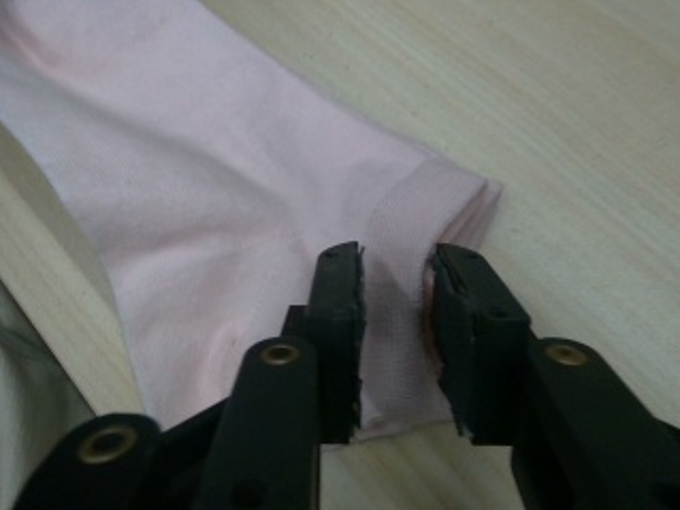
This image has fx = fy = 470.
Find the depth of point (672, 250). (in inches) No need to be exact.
It's roughly 5 in from the lens.
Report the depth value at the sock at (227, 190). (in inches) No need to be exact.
Roughly 4 in from the viewpoint.
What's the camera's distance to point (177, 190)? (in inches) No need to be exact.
It's roughly 4 in from the lens.
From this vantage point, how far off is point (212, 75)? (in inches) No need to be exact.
About 6 in from the camera.
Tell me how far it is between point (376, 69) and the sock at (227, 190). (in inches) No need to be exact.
My estimate is 3 in.
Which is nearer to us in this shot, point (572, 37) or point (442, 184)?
Point (442, 184), by the look of it.
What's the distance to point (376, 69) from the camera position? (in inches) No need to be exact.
It's 6 in away.
